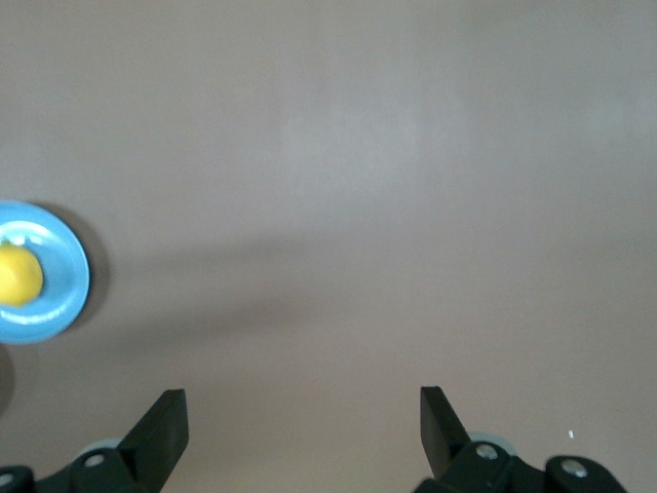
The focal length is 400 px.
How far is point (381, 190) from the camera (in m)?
0.59
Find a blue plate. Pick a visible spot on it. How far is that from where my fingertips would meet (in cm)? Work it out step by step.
Where the fingertips would meet: at (304, 393), depth ≈ 16.4 cm
Blue plate: at (28, 225), depth ≈ 55.0 cm
Forward = object depth - fingertip depth = 55.0 - 16.4 = 38.6 cm
Right of the fingertips ≈ -41.2 cm
Down from the fingertips ≈ -9.2 cm
Distance = √(forward² + right² + down²) = √(38.6² + (-41.2)² + (-9.2)²) = 57.2 cm
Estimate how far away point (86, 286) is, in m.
0.56
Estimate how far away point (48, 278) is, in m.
0.56
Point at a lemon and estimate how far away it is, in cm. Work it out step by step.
Pixel: (22, 276)
Opposite edges: (21, 247), (21, 306)
Size in the image = 306 - 247 = 59 px
Real size ≈ 8.0 cm
Depth = focal length × real size / size in the image = 400 × 8.0 / 59 = 54.2 cm
